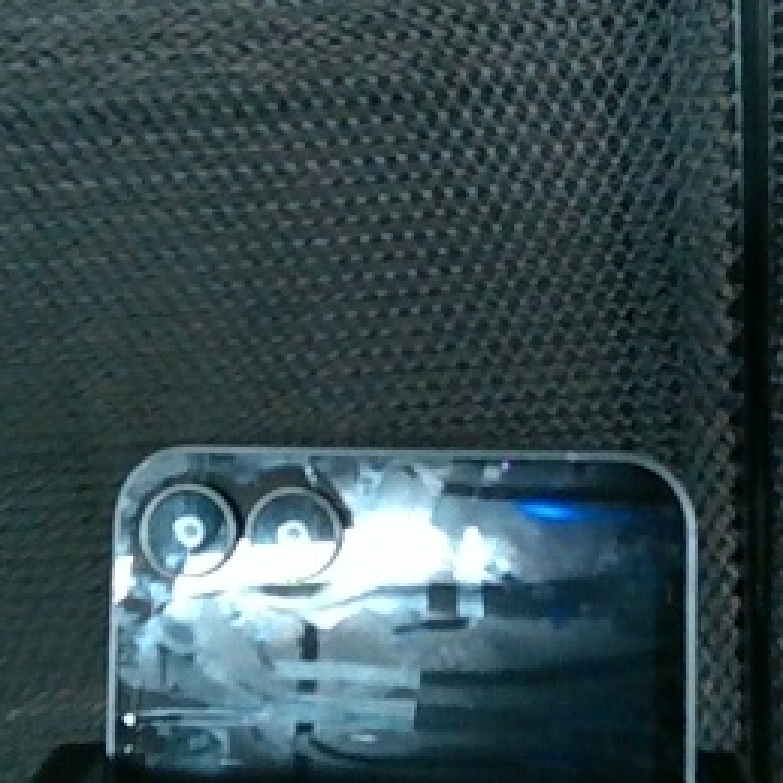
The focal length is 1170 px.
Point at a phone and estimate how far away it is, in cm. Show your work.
Location: (406, 736)
Endpoints: (113, 769), (693, 769)
Apparent span = 693 − 113 = 580 px
True span ≈ 7.3 cm
Distance from the camera = focal length × true span ÷ apparent span = 1170 × 7.3 ÷ 580 = 14.7 cm
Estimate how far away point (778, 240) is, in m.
0.172
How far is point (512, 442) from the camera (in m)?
0.316
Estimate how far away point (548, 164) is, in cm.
29.9
